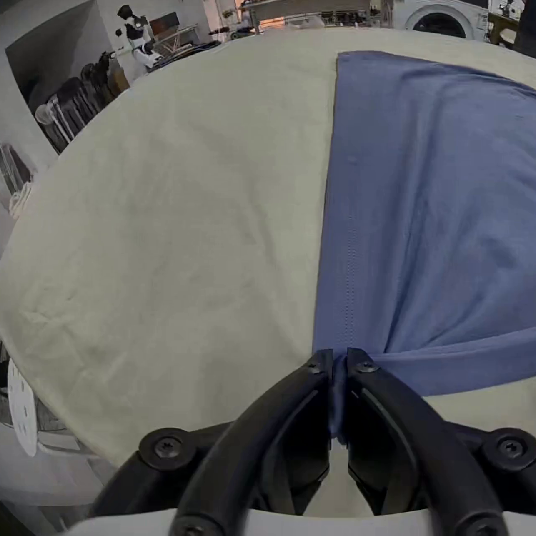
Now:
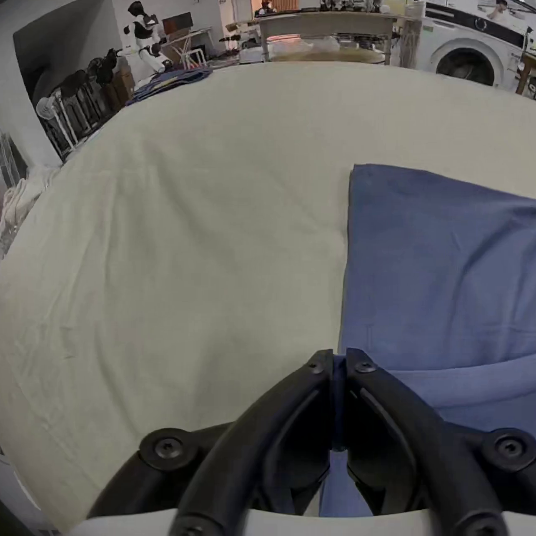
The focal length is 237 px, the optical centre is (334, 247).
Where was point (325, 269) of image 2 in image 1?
[327, 81]
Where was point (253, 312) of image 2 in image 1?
[287, 93]
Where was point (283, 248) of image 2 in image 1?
[302, 78]
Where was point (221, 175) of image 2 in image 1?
[257, 68]
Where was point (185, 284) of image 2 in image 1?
[243, 94]
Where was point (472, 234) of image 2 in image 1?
[415, 71]
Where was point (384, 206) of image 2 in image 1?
[359, 64]
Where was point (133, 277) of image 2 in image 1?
[201, 103]
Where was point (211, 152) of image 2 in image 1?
[245, 64]
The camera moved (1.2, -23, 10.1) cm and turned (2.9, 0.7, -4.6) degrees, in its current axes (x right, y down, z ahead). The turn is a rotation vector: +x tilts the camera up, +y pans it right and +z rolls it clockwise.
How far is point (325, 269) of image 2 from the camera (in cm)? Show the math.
Same point in image 1: (327, 81)
Lens distortion: too large to triangulate
Estimated depth: about 18.3 cm
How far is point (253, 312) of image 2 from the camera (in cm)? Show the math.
Same point in image 1: (287, 93)
Lens distortion: too large to triangulate
Estimated depth: about 16.0 cm
